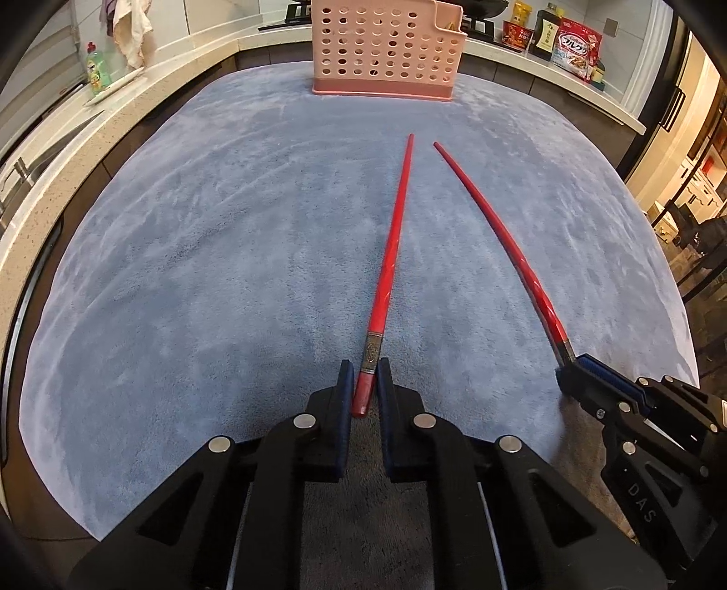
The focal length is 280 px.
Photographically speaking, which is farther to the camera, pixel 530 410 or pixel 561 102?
pixel 561 102

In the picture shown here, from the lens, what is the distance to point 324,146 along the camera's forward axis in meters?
0.21

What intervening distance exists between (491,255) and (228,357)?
0.17 meters

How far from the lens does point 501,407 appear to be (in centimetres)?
12.2

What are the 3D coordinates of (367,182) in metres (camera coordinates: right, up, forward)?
(0.002, 0.081, 0.192)

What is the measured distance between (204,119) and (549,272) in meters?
0.39

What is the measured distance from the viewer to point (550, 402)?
123 millimetres

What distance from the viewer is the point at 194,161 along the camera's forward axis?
20.5 centimetres

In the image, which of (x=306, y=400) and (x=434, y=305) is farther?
(x=434, y=305)

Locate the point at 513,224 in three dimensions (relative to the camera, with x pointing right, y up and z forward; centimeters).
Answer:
(11.2, 5.2, 18.4)

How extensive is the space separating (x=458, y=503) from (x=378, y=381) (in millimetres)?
66

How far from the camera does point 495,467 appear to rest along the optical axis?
56 mm

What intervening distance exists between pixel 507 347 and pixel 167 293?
0.20 m

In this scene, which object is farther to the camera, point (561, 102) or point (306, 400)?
point (561, 102)

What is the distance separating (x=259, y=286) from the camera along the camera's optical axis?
146 mm

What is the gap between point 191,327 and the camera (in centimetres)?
13.2

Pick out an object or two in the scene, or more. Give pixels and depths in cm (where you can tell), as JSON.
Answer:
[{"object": "green dish soap bottle", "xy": [97, 68]}, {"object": "beige counter", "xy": [68, 150]}, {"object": "blue-grey mat", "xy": [181, 272], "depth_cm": 14.7}, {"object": "hanging cloth", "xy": [132, 32]}, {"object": "pink perforated utensil holder", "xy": [386, 49]}]

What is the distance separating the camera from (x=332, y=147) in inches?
8.43
